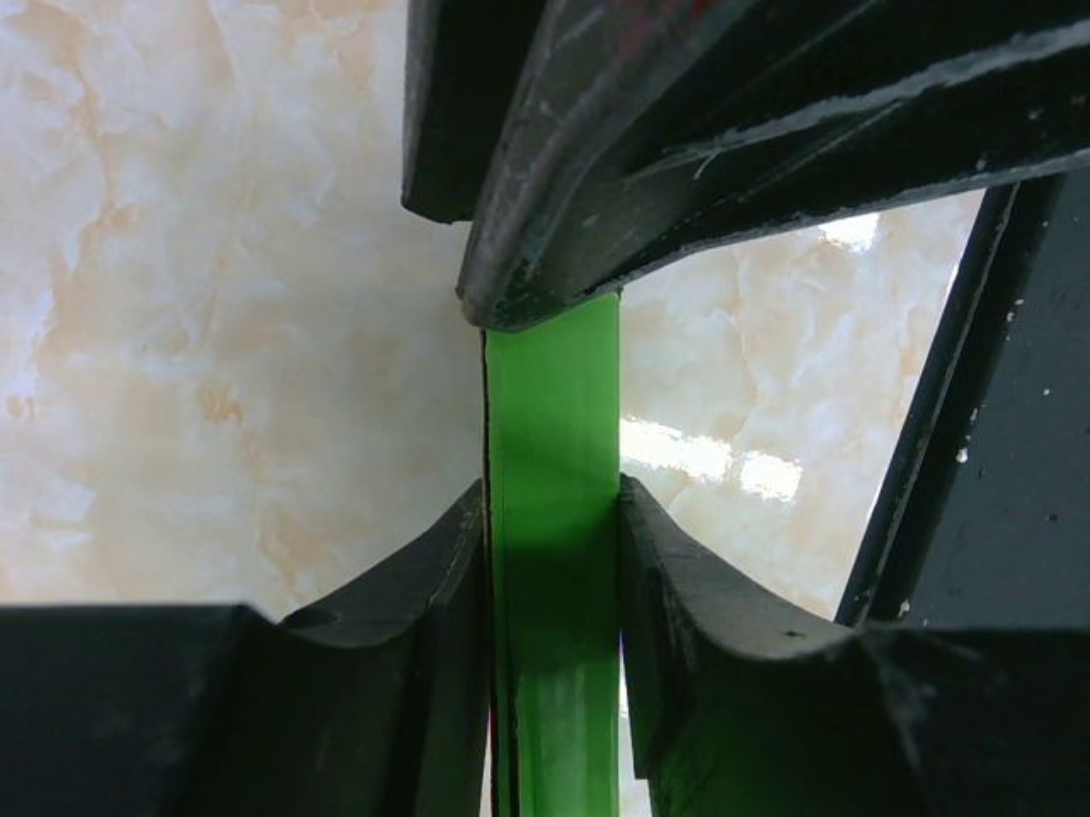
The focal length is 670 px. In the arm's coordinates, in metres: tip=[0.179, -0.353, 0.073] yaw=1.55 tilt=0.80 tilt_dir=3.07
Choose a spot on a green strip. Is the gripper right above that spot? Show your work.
Green strip: at (554, 392)
Spot straight below the gripper: (557, 495)
Error right in the picture: about -0.002 m
Error up in the picture: about 0.025 m
Picture right, in the arm's axes = (cos(yaw), sin(yaw)) = (cos(1.55), sin(1.55)) = (0.021, 1.000)
Picture up, in the arm's axes = (-sin(yaw), cos(yaw)) = (-1.000, 0.021)
Move = error right * picture right + error up * picture up = -0.002 * (0.021, 1.000) + 0.025 * (-1.000, 0.021) = (-0.025, -0.001) m
New position = tip + move = (0.179, -0.353) + (-0.025, -0.001) = (0.154, -0.354) m
Distance to move = sqrt((-0.025)^2 + (-0.001)^2) = 0.025 m
Lined up (within 0.02 m)? 0.025 >= 0.02, so no
